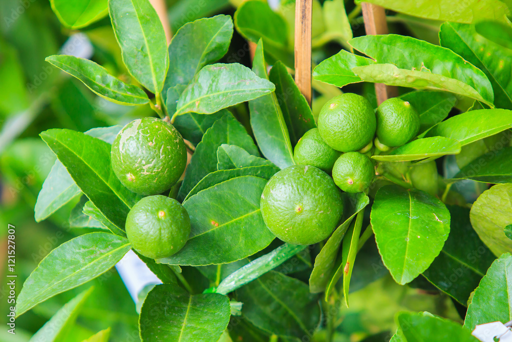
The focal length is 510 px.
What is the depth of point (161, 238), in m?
0.281
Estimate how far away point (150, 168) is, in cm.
29.9
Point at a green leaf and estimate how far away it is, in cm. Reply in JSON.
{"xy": [416, 80], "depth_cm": 28.9}
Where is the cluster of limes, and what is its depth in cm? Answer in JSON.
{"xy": [336, 156], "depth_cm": 30.9}
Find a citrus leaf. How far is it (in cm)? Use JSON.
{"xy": [269, 121], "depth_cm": 33.3}
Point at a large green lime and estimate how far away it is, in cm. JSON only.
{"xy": [301, 205], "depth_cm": 28.3}
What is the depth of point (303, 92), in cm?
33.4
